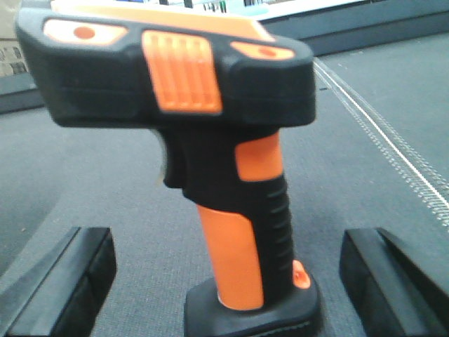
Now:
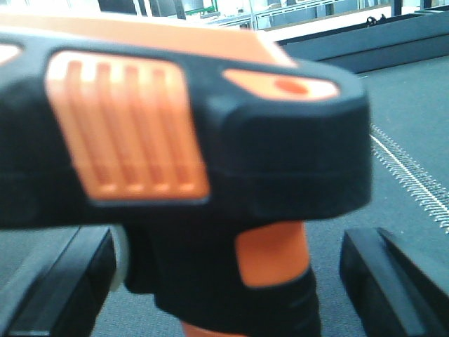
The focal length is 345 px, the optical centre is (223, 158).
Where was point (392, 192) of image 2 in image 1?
[368, 152]
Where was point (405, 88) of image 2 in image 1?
[394, 64]
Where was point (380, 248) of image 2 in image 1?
on the gripper
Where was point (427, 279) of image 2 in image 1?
on the gripper
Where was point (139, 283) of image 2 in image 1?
[173, 179]
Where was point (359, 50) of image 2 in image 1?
[355, 27]
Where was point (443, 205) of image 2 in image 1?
[408, 161]
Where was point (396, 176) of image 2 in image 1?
[374, 139]
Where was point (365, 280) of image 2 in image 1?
on the gripper
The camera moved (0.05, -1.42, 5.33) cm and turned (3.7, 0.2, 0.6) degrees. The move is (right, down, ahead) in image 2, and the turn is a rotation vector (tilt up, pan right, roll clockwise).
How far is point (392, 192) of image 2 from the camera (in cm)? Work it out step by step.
Same point in image 1: (368, 152)
Lens distortion: small
Corrected for the turn = (368, 152) rotated by (-3.7, -0.2, -0.6) degrees = (367, 173)
Shift in x = 367 - 392 = -25 px
Pixels from centre = 367 - 223 = 144 px
Depth = (focal length * move right - pixels from centre * move ahead) / shift = (345 * 0.05 - 144 * 5.33) / (-25) = (17.25 - 767.52) / (-25) = -750.27 / (-25) = 30.0 cm
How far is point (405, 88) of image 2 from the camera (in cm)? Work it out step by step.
Same point in image 1: (394, 64)
Lens distortion: small
Corrected for the turn = (394, 64) rotated by (-3.7, -0.2, -0.6) degrees = (389, 86)
Shift in x = 389 - 405 = -16 px
Pixels from centre = 389 - 223 = 166 px
Depth = (focal length * move right - pixels from centre * move ahead) / shift = (345 * 0.05 - 166 * 5.33) / (-16) = (17.25 - 884.78) / (-16) = -867.53 / (-16) = 54.2 cm
